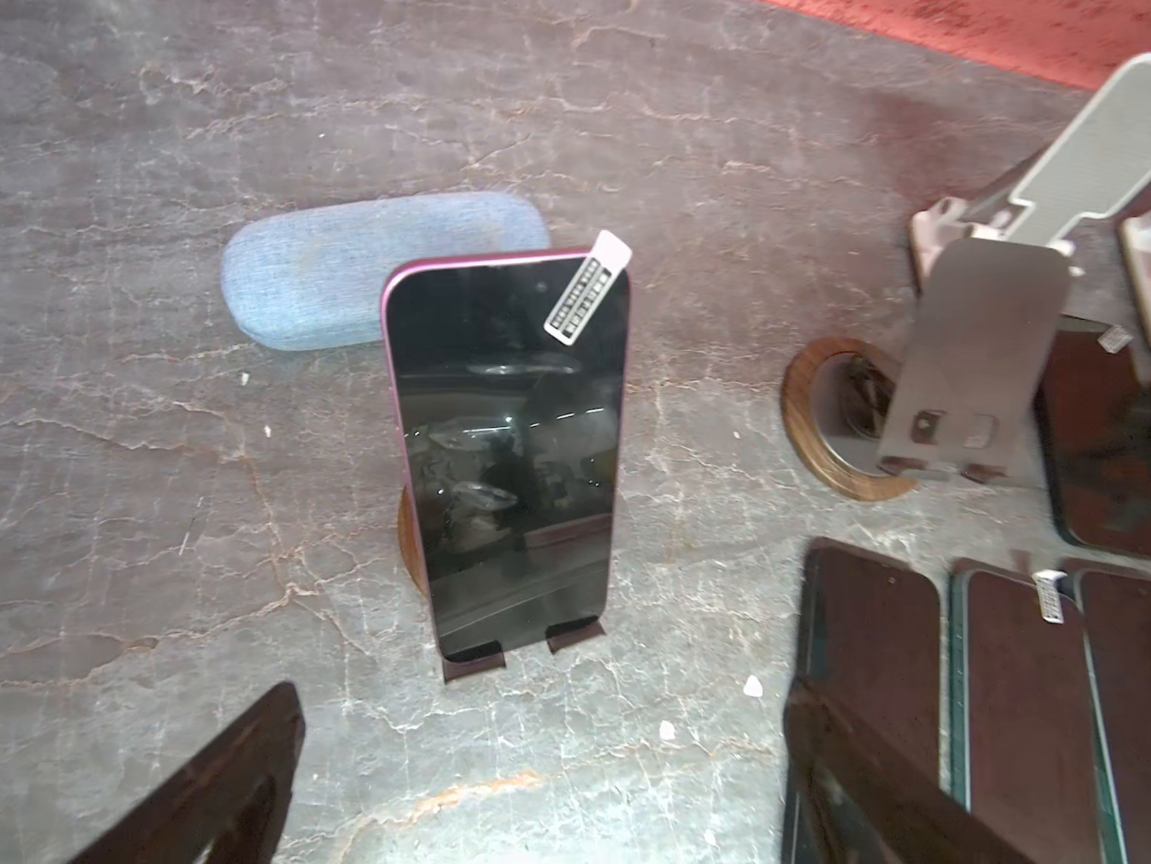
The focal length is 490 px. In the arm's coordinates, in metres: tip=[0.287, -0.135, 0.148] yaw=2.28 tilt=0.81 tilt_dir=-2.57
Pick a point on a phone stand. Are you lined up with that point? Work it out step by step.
Phone stand: at (472, 667)
Spot straight below the gripper: (499, 658)
Error right in the picture ≈ -0.010 m
Error up in the picture ≈ -0.003 m
Picture right, in the arm's axes = (cos(yaw), sin(yaw)) = (cos(2.28), sin(2.28)) = (-0.651, 0.759)
Picture up, in the arm's axes = (-sin(yaw), cos(yaw)) = (-0.759, -0.651)
Move = error right * picture right + error up * picture up = -0.010 * (-0.651, 0.759) + (-0.003) * (-0.759, -0.651) = (0.009, -0.006) m
Target = tip + move = (0.287, -0.135) + (0.009, -0.006) = (0.296, -0.141) m
Distance to move = sqrt(0.009^2 + (-0.006)^2) = 0.011 m
Lined up (within 0.02 m)? 0.011 < 0.02, so yes
